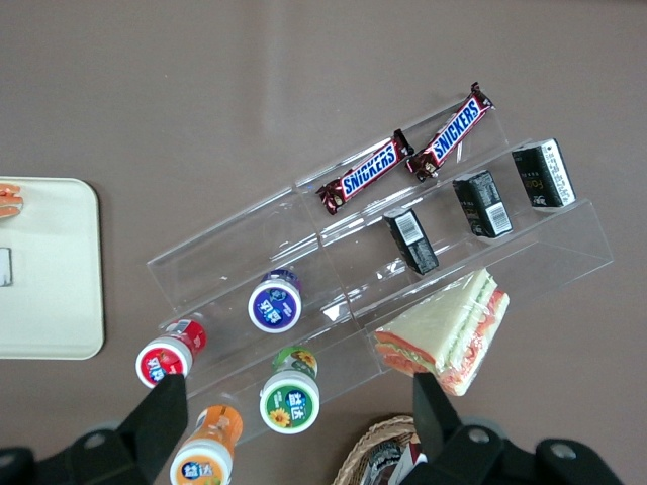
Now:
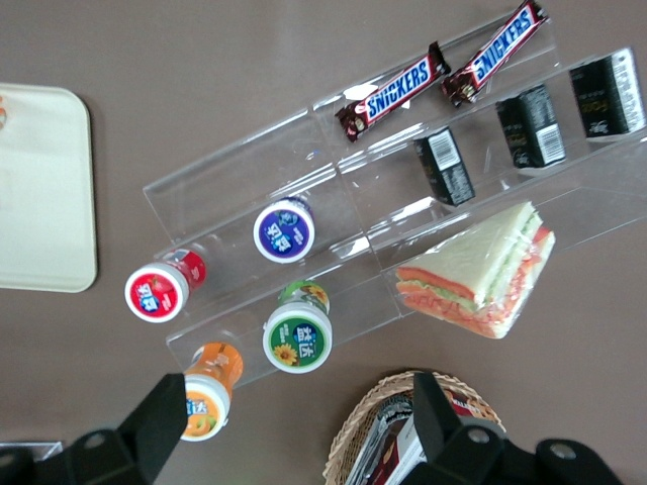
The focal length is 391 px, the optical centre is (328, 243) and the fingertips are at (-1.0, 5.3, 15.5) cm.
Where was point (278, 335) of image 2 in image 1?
[273, 402]
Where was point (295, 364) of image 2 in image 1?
[289, 425]
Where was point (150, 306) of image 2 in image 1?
[158, 377]
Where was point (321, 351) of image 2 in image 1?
[311, 413]
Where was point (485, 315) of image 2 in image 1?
[446, 377]
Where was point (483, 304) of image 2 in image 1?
[443, 368]
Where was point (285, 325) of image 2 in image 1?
[278, 392]
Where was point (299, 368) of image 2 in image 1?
[292, 429]
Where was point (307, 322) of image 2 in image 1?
[297, 389]
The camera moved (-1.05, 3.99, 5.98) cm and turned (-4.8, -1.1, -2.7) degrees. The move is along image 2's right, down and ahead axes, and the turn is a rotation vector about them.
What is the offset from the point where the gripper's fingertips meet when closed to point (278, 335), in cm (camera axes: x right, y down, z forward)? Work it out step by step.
In image 1: (273, 402)
Lens distortion: small
Without the rotation = (273, 402) rotated by (4.8, 1.1, 2.7) degrees = (276, 362)
Shift in y = 362 − 335 = 27 px
Pixels from centre = 362 − 243 = 119 px
Depth = (focal length × move down − pixels from centre × move ahead) ÷ shift = (391 × 3.99 − 119 × 5.98) ÷ 27 = (1560.09 − 711.62) ÷ 27 = 848.47 ÷ 27 = 31.4 cm
Right of the camera = (x − centre x) × depth ÷ focal length = (278 − 328) × 31.4 ÷ 391 = -4.0 cm
Down from the camera = (y − centre y) × depth ÷ focal length = (335 − 243) × 31.4 ÷ 391 = 7.4 cm
From the fingertips = (right, down, depth) − fingertips = (-4.0, 7.4, 31.4) − (-1.0, 5.3, 15.5) = (-3.0, 2.1, 15.9) cm
Between the fingers? no
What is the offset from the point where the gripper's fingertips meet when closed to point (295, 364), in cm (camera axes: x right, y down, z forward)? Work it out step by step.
In image 1: (289, 425)
Lens distortion: small, but the shift is too small to rely on once the turn is undone
Depth ≈ 31.2 cm
Right of the camera = (x − centre x) × depth ÷ focal length = (295 − 328) × 31.2 ÷ 391 = -2.6 cm
Down from the camera = (y − centre y) × depth ÷ focal length = (364 − 243) × 31.2 ÷ 391 = 9.7 cm
From the fingertips = (right, down, depth) − fingertips = (-2.6, 9.7, 31.2) − (-1.0, 5.3, 15.5) = (-1.6, 4.4, 15.7) cm
Between the fingers? no
